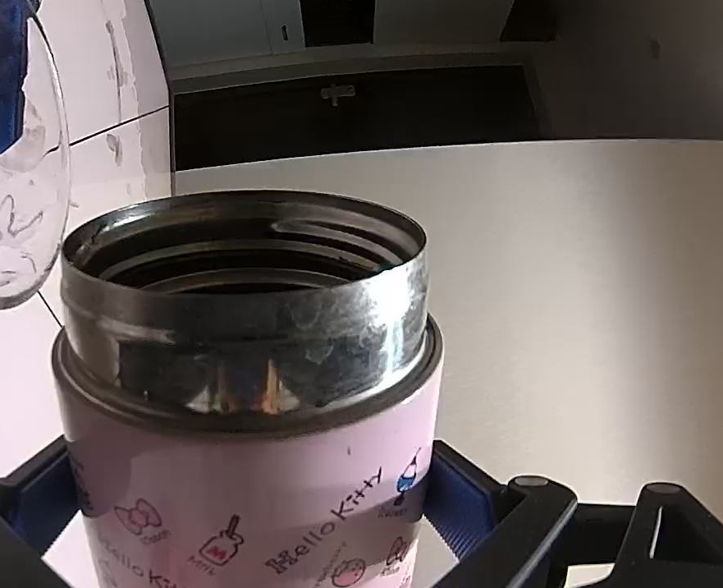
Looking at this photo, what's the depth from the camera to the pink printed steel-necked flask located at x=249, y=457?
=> 83mm
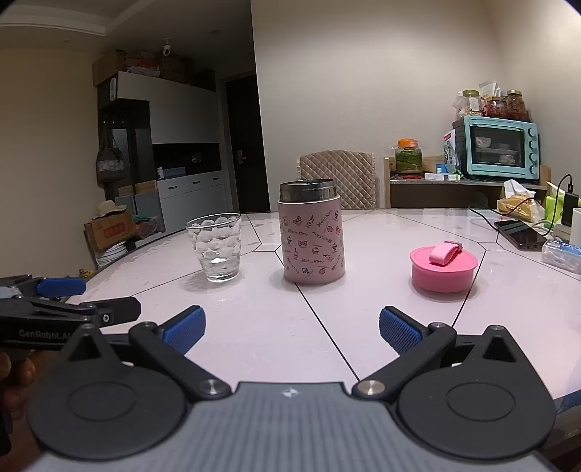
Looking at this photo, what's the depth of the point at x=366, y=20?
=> 1164mm
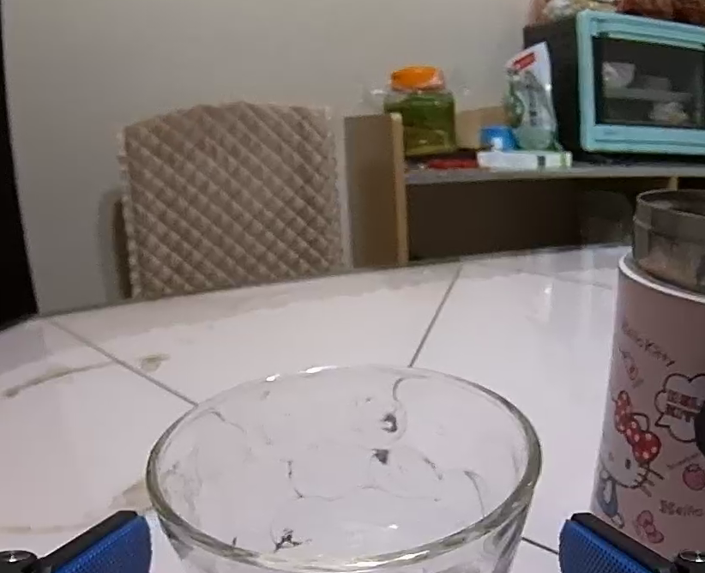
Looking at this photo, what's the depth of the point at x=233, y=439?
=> 161mm
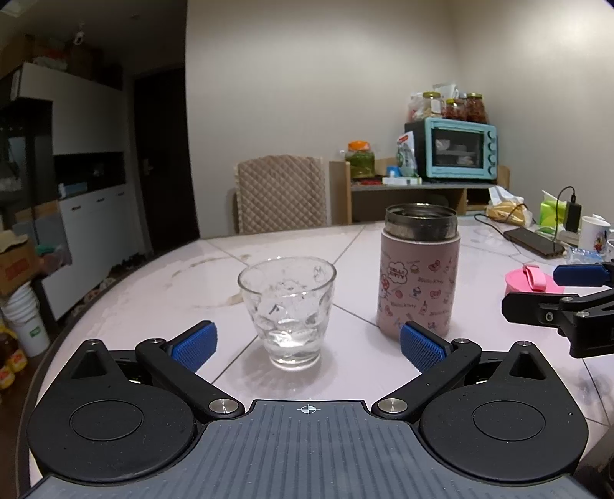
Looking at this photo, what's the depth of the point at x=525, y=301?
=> 128mm
